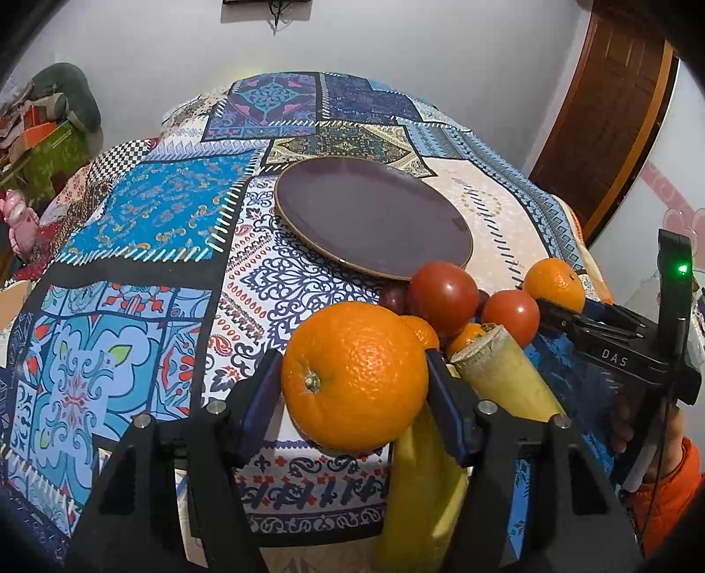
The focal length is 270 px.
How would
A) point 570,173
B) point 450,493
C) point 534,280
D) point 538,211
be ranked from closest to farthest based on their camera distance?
point 450,493, point 534,280, point 538,211, point 570,173

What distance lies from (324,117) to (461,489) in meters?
0.527

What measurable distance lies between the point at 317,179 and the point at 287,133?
0.213m

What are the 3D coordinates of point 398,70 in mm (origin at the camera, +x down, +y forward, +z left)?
(-1145, 1096, -239)

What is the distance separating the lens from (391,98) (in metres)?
0.507

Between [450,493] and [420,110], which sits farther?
[420,110]

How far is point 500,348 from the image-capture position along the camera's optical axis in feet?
0.402

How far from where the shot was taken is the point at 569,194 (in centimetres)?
144.7

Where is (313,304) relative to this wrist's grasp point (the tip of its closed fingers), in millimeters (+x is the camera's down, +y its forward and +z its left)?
(-22, 40, 26)

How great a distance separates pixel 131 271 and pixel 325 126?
39.0 cm

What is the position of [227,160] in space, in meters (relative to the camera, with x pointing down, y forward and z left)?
(-0.183, 0.338, 0.187)

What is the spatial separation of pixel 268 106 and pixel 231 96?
0.082 metres

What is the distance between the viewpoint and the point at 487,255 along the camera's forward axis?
0.823 feet

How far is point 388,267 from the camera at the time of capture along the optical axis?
0.198 meters

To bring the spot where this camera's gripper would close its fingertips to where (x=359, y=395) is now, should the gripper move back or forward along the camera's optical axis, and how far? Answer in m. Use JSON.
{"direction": "back", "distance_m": 0.045}

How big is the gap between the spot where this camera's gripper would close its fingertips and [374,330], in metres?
0.038

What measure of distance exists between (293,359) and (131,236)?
21.0 centimetres

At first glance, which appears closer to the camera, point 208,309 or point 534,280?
point 208,309

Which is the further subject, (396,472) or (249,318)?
(249,318)

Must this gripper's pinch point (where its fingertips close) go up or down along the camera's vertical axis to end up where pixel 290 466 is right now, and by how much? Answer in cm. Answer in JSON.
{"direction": "down", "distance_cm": 4.9}

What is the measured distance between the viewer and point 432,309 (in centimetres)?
15.0

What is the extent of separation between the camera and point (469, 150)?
0.433 m

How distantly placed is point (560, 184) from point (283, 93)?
206.7cm

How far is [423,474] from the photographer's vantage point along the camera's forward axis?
90mm

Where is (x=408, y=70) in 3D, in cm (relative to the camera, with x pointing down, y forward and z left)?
(-115.9, 110.4, -29.7)

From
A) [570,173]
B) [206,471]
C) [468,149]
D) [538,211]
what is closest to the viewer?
[206,471]

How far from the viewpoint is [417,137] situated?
1.436 ft
